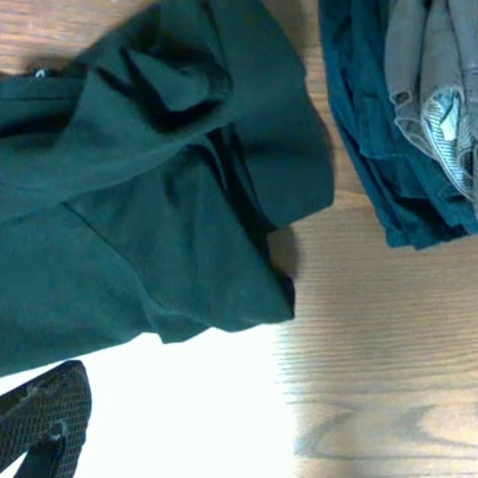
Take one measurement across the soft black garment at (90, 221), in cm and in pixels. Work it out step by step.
True span: about 18.7 cm
Opposite edges: (58, 72), (117, 342)
Apparent span = sqrt((117 - 58)^2 + (342 - 72)^2) = 276 px
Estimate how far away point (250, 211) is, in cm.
29.3
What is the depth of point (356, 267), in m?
0.356
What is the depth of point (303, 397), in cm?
37.2
